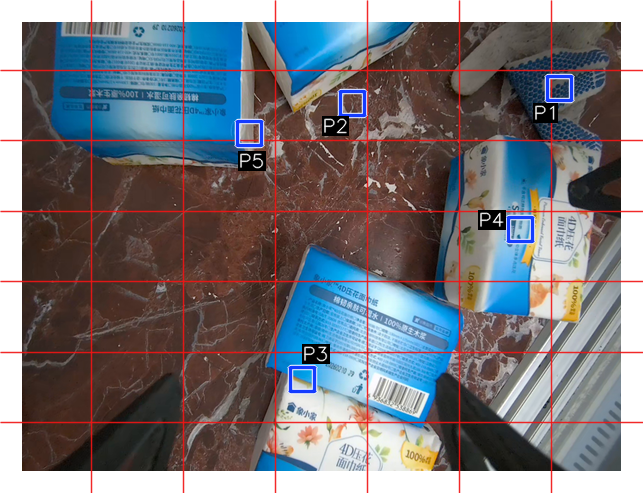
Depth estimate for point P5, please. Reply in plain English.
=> Measured from the camera, point P5 is 20.8 centimeters away.
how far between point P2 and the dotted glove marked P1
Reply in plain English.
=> A straight line from point P2 to the dotted glove marked P1 would be 20.3 centimeters long.
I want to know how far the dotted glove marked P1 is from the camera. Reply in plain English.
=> In this image, the depth of the dotted glove marked P1 is roughly 25.8 centimeters.
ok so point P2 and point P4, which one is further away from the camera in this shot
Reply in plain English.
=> In this photo, of point P2 and point P4, the more distant one is point P2.
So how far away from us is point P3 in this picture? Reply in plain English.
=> Along the camera's viewing axis, point P3 is 18.7 centimeters out.
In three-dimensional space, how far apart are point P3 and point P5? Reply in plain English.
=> The estimated distance from point P5 to point P3 is 18.8 centimeters.
